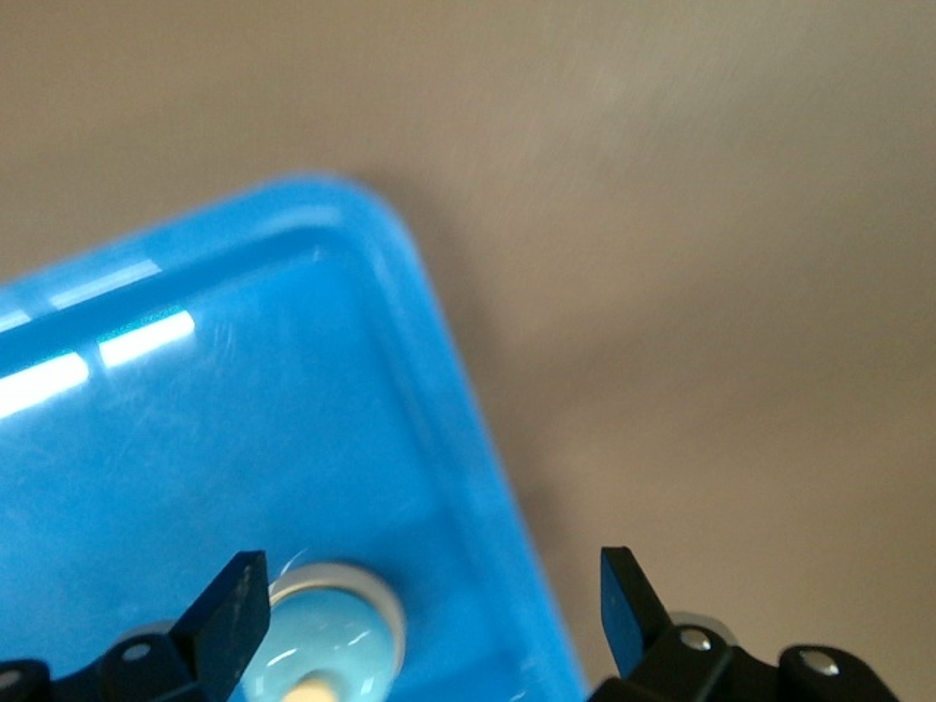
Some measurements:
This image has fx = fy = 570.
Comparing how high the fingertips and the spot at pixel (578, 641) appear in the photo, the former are higher.
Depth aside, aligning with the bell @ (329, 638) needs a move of 1.7 inches to the left and 2.2 inches down.
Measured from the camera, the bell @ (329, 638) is 8.5 inches away.
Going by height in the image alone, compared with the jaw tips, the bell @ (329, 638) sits lower.
